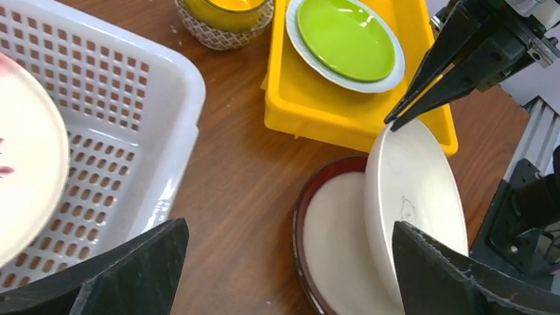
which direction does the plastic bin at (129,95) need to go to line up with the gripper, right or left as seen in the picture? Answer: Right.
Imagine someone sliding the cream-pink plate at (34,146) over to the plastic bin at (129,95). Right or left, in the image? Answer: Right.
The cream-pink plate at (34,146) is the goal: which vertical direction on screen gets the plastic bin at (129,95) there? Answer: Down.
